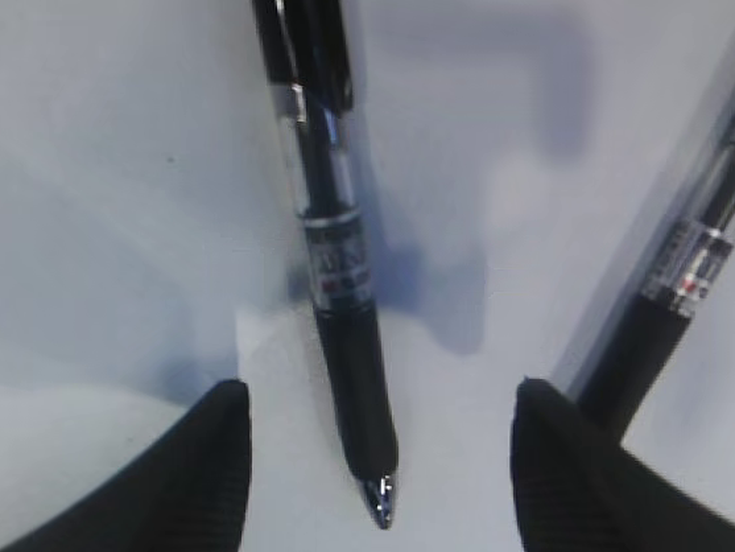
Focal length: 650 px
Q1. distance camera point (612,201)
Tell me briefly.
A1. Roughly 136 mm from the viewpoint.

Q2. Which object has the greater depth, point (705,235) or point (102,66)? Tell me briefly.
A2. Point (705,235), by depth.

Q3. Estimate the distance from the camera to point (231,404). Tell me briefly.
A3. About 107 mm from the camera.

